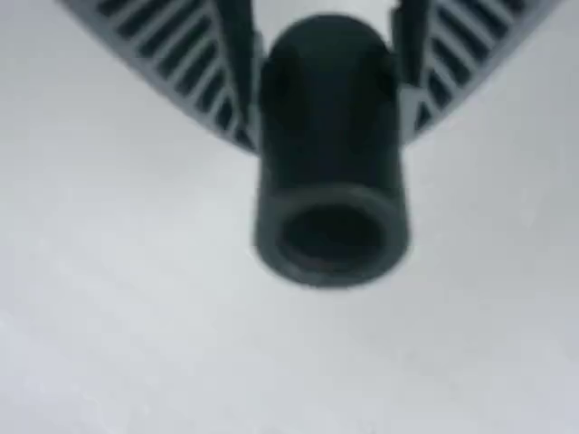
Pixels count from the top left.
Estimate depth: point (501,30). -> 5.5 centimeters from the camera.
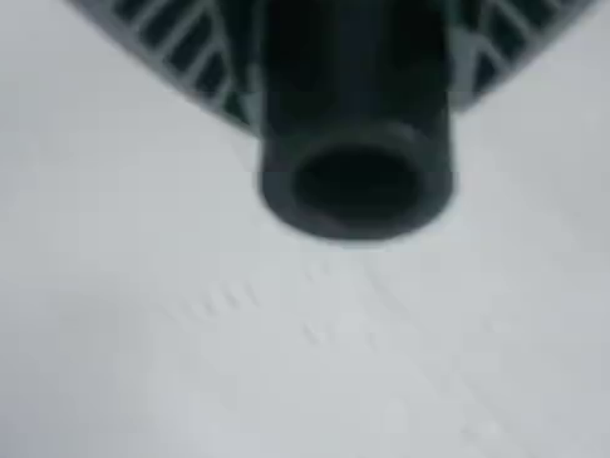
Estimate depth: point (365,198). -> 9.0 centimeters from the camera.
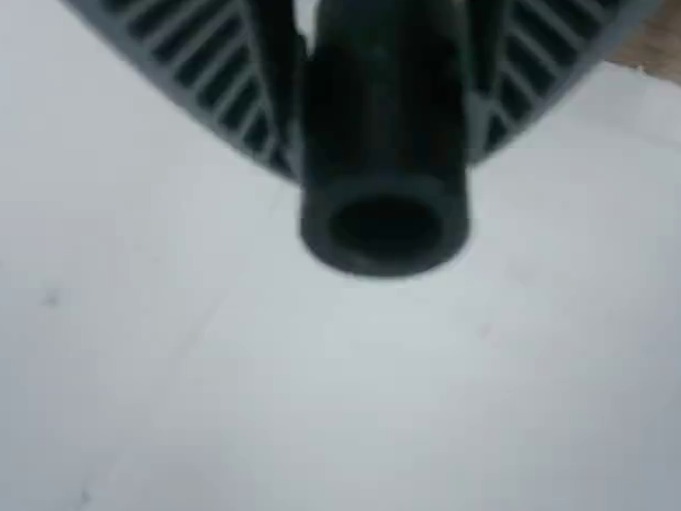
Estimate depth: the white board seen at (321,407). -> 24.6 centimeters from the camera.
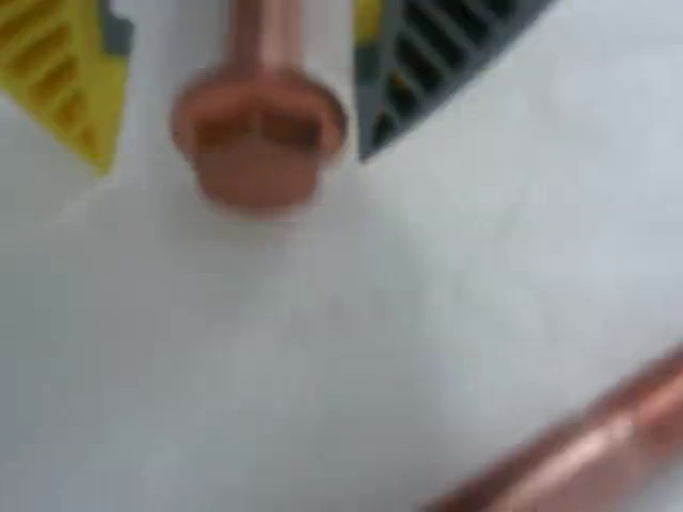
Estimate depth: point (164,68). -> 12.0 centimeters from the camera.
